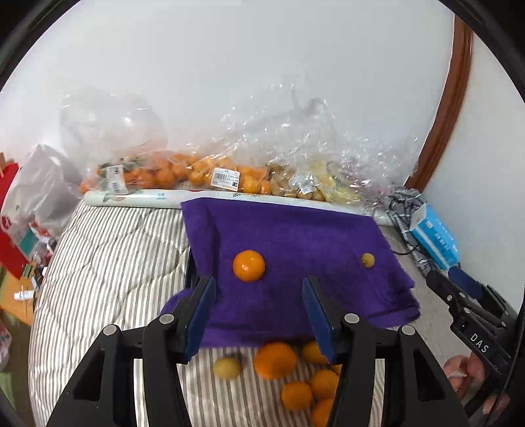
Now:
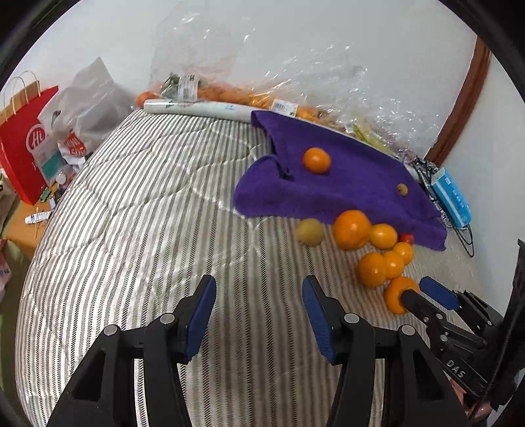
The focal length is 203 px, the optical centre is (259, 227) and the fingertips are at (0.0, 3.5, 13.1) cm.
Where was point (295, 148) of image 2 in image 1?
[229, 243]
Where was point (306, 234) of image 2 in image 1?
[224, 371]
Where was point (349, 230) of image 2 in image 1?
[270, 363]
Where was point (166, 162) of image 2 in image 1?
[103, 283]
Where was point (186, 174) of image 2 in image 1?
[119, 300]
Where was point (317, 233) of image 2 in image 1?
[235, 369]
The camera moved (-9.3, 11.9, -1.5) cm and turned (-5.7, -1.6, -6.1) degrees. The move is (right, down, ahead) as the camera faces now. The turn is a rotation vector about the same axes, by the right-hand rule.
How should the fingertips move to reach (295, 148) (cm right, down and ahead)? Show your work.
In image 1: (229, 243)
Lens distortion: too large to triangulate
Depth ≈ 31.3 cm
Right of the camera ≈ 6.0 cm
Down from the camera ≈ -13.1 cm
Offset = (right, down, depth) - fingertips = (6.0, -13.1, 31.3) - (0.0, 3.5, 13.1) = (6.0, -16.6, 18.2) cm
Between the fingers? no
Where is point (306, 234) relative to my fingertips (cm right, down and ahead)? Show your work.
In image 1: (224, 371)
Lens distortion: too large to triangulate
Depth ≈ 19.0 cm
Right of the camera ≈ 4.6 cm
Down from the camera ≈ 0.6 cm
Offset = (right, down, depth) - fingertips = (4.6, 0.6, 19.0) - (0.0, 3.5, 13.1) = (4.6, -2.9, 5.9) cm
Between the fingers? no
